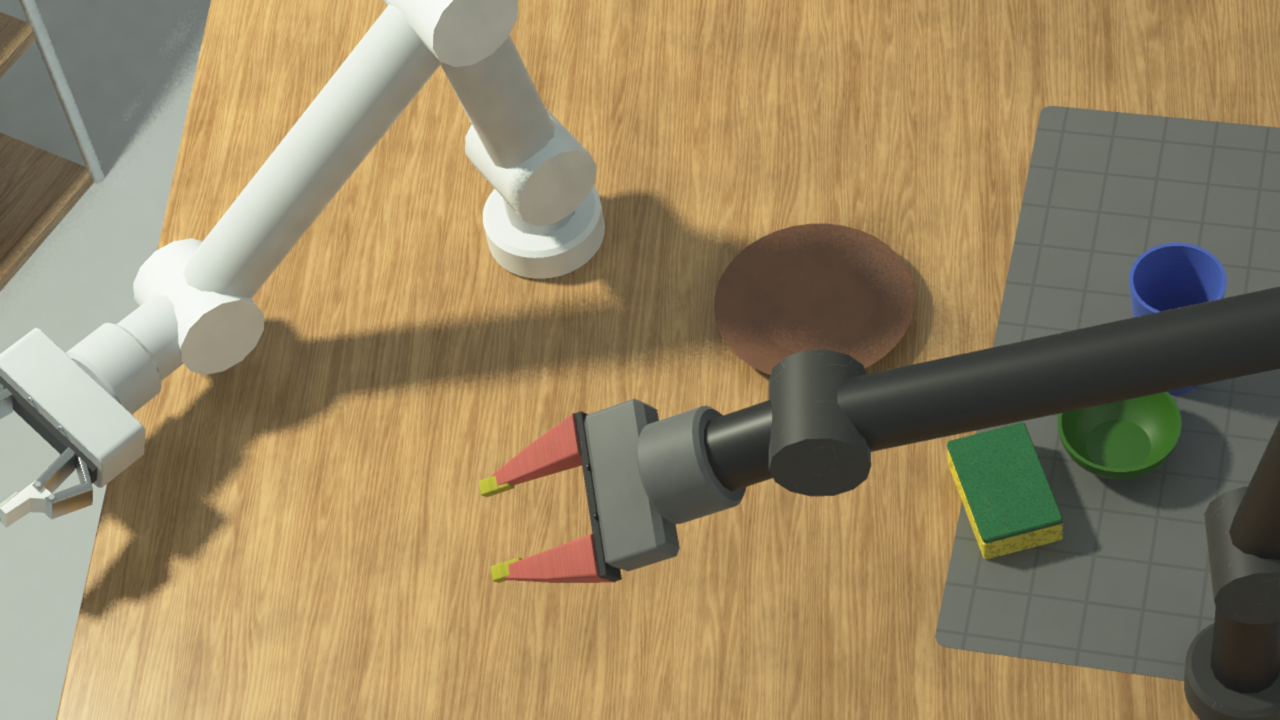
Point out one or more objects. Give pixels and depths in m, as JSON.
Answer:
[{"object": "sponge", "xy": [1004, 490], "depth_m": 2.122}, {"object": "plate", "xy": [814, 296], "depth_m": 2.286}]

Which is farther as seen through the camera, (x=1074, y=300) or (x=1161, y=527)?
(x=1074, y=300)

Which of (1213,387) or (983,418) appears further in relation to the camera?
(1213,387)

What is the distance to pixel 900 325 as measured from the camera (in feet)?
7.365

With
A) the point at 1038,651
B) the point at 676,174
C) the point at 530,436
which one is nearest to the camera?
the point at 1038,651

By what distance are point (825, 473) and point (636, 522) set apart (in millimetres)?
133

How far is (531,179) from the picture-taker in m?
2.237

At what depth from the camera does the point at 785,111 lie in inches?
95.13

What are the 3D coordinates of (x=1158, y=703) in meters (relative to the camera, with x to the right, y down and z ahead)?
(0.371, 0.246, 2.031)

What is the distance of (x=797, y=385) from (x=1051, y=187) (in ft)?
2.070

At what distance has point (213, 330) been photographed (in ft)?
7.313

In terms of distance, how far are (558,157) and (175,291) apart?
0.319m

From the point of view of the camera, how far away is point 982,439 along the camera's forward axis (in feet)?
7.062

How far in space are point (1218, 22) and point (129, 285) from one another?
5.529 feet

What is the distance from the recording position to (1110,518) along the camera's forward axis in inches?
83.86

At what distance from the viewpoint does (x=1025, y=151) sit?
235.9cm

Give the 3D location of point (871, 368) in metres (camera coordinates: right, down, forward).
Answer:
(0.183, 0.007, 2.241)

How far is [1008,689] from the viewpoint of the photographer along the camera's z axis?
6.731 feet
